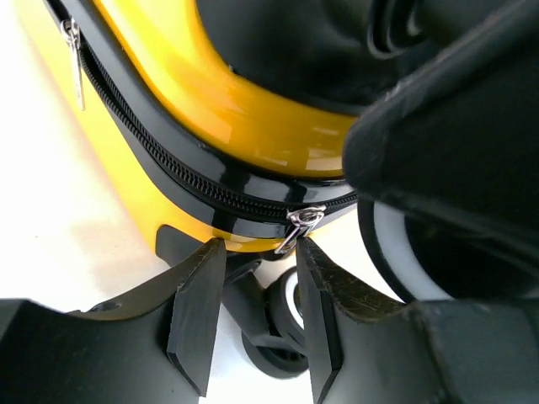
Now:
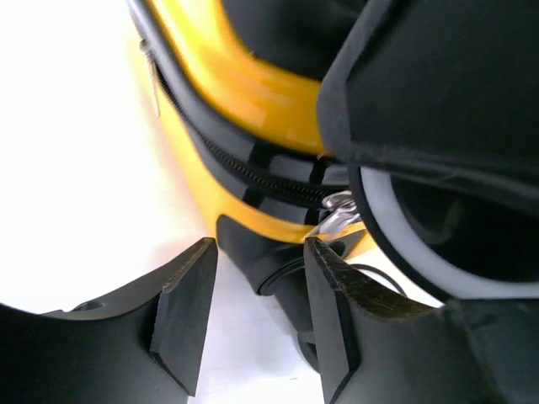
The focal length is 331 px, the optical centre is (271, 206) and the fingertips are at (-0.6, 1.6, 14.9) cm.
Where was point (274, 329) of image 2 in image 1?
[220, 332]
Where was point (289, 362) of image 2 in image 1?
[231, 363]
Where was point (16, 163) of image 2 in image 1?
out of view
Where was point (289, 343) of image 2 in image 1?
[232, 346]
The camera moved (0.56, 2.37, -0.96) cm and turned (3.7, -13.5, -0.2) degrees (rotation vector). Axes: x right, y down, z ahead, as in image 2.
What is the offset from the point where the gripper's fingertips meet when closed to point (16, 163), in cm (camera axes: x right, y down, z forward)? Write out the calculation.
Match in image 1: out of view, so can't triangulate
Estimated depth ≈ 25.2 cm
Right of the camera ≈ -19.8 cm
Down from the camera ≈ -3.3 cm
From the fingertips = (right, down, depth) − fingertips = (-19.8, -3.3, 25.2) − (-0.6, 1.6, 14.9) = (-19.2, -4.9, 10.3) cm
Between the fingers? no
